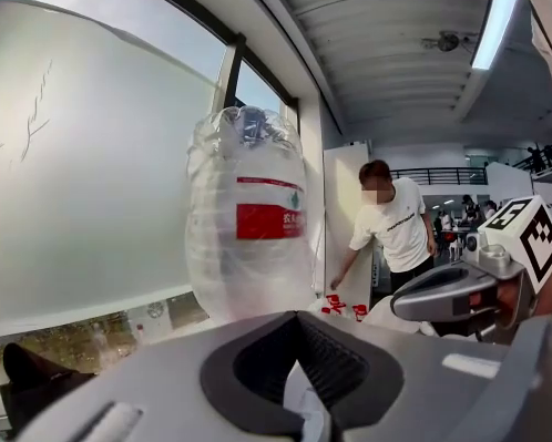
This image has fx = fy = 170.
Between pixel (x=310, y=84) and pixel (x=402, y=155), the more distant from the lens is pixel (x=402, y=155).
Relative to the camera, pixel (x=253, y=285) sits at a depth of 27cm.
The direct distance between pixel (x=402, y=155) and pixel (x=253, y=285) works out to 801cm.
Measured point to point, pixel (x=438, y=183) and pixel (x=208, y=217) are 837cm apart.
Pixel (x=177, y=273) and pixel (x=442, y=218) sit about 731cm from each other.
